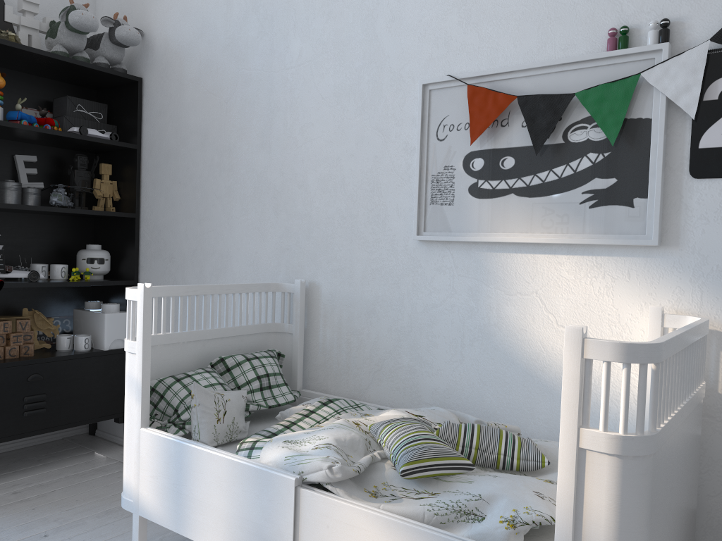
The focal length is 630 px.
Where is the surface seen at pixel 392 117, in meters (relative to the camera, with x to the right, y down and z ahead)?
(0.10, -0.51, 2.02)

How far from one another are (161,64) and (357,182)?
47.9 inches

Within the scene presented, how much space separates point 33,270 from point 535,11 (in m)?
2.14

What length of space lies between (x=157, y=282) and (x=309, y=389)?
0.95 meters

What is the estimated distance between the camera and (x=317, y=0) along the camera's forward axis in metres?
2.20

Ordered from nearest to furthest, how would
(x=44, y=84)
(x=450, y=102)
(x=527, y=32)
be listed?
(x=527, y=32) < (x=450, y=102) < (x=44, y=84)

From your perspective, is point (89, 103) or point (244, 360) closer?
point (244, 360)

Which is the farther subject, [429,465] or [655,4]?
[655,4]

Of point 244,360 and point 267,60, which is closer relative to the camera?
point 244,360

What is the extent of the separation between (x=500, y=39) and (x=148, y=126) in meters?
1.67

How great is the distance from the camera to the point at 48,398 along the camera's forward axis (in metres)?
2.52

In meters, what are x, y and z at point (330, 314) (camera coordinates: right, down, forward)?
(-0.11, 0.14, 2.18)

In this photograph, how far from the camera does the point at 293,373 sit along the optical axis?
2216 mm

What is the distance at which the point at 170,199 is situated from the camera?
8.85 feet

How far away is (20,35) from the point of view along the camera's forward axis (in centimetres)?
260

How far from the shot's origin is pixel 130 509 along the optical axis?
1.74 metres

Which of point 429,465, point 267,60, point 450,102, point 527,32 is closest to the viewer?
point 429,465

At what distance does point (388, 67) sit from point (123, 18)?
5.08 feet

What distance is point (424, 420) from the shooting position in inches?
59.7

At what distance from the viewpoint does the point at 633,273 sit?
1.59m

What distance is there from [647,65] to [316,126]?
3.57 feet

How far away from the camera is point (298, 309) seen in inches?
86.6

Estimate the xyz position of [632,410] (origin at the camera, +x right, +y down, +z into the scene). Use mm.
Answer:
(693, 345, 1598)
